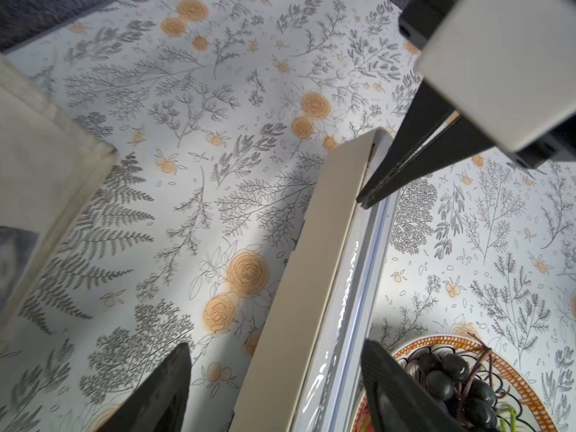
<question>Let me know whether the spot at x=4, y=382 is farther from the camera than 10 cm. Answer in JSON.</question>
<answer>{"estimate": true}</answer>
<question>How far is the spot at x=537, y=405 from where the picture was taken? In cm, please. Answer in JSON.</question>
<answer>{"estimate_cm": 22.2}</answer>
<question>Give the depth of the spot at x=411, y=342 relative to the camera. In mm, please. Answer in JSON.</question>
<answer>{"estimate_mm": 206}</answer>
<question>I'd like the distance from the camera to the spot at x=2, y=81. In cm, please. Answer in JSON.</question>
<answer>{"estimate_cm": 12.7}</answer>
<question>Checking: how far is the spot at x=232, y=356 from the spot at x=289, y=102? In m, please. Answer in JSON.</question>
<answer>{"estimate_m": 0.272}</answer>
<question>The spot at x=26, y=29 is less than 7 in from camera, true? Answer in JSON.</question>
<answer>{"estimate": false}</answer>
